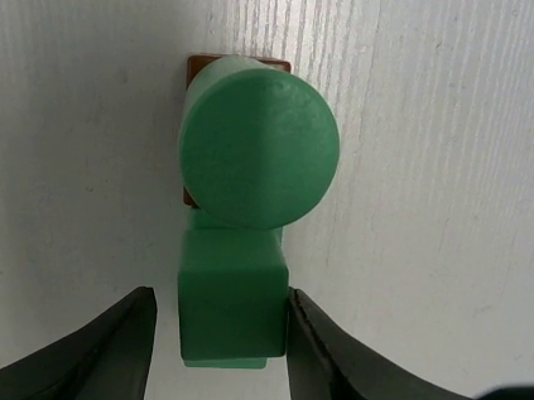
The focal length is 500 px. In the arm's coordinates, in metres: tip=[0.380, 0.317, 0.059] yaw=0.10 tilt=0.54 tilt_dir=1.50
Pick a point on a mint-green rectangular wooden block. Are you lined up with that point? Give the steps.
Mint-green rectangular wooden block: pixel (234, 285)
Going straight down, the gripper lands at: (219, 298)
Offset right in the image ≈ 0.003 m
Offset up in the image ≈ 0.012 m
Image right, in the arm's axes = (cos(yaw), sin(yaw)) = (cos(0.10), sin(0.10)) = (0.995, 0.100)
Image up, in the arm's axes = (-sin(yaw), cos(yaw)) = (-0.100, 0.995)
Move = offset right * image right + offset up * image up = 0.003 * (0.995, 0.100) + 0.012 * (-0.100, 0.995) = (0.002, 0.012) m
Goal = tip + move = (0.380, 0.317) + (0.002, 0.012) = (0.382, 0.329) m
Length of the move = sqrt(0.002^2 + 0.012^2) = 0.012 m
Lined up (within 0.02 m)? 0.012 < 0.02, so yes
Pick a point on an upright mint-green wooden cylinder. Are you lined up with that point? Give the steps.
Upright mint-green wooden cylinder: pixel (258, 143)
Going straight down, the gripper lands at: (219, 298)
Offset right in the image ≈ 0.004 m
Offset up in the image ≈ 0.055 m
Image right, in the arm's axes = (cos(yaw), sin(yaw)) = (cos(0.10), sin(0.10)) = (0.995, 0.100)
Image up, in the arm's axes = (-sin(yaw), cos(yaw)) = (-0.100, 0.995)
Move = offset right * image right + offset up * image up = 0.004 * (0.995, 0.100) + 0.055 * (-0.100, 0.995) = (-0.002, 0.055) m
Goal = tip + move = (0.380, 0.317) + (-0.002, 0.055) = (0.378, 0.372) m
Length of the move = sqrt((-0.002)^2 + 0.055^2) = 0.055 m
Lined up (within 0.02 m)? 0.055 >= 0.02, so no
